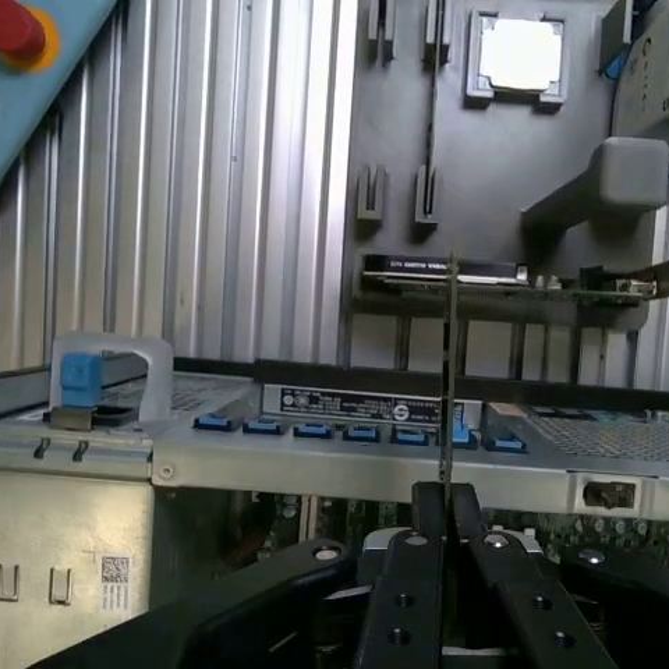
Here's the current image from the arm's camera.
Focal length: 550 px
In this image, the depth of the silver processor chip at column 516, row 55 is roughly 34.5 centimeters.
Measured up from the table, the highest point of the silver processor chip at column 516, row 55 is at 2.3 centimeters.
